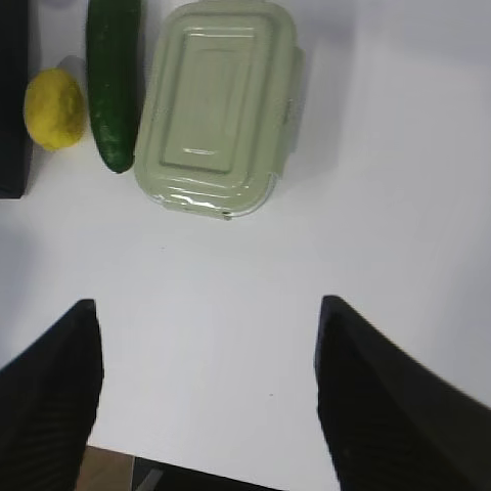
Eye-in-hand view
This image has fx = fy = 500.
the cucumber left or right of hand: Left
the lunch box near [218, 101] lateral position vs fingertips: 13 mm right
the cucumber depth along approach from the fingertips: 310 mm
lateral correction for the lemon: Left
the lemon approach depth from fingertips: 318 mm
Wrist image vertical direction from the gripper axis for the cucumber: Up
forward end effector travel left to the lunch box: 237 mm
